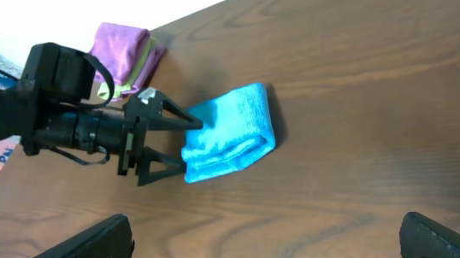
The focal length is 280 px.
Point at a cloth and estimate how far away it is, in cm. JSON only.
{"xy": [234, 134], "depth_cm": 38.3}
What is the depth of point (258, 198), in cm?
36.4
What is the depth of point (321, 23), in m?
0.477
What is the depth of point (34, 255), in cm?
51.9
